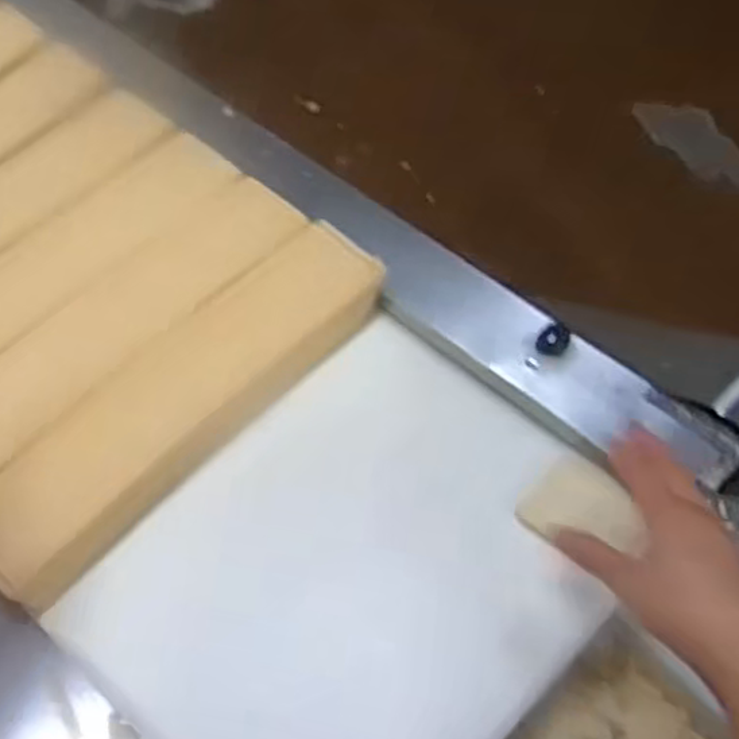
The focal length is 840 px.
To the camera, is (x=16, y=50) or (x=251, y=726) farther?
(x=16, y=50)

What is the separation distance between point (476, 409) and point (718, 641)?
0.251 meters

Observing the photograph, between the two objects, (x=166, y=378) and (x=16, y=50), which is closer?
(x=166, y=378)

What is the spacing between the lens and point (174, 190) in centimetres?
69.8

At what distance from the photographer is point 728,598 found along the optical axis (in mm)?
446

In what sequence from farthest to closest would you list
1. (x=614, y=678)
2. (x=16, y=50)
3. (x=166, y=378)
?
(x=614, y=678) → (x=16, y=50) → (x=166, y=378)

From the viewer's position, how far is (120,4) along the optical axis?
2.103 meters

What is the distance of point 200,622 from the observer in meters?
0.588

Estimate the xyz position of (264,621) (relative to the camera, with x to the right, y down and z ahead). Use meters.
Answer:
(-0.076, 0.180, 0.591)

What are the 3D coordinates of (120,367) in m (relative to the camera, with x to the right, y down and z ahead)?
(-0.193, -0.001, 0.627)

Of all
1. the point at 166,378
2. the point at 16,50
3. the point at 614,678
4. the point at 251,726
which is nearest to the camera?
the point at 251,726

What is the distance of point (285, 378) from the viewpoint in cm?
65.4

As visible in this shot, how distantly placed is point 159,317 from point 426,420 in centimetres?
21.7

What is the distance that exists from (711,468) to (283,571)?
0.323 m

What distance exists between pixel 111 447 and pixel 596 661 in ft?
2.313

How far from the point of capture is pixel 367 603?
0.586m

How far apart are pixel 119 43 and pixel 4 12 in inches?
4.66

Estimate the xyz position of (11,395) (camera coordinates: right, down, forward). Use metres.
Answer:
(-0.271, 0.019, 0.597)

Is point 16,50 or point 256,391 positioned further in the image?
point 16,50

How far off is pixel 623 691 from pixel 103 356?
0.769 metres

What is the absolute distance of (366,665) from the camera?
1.881ft

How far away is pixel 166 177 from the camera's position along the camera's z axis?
703 millimetres

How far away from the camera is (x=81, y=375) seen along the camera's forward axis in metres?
0.616
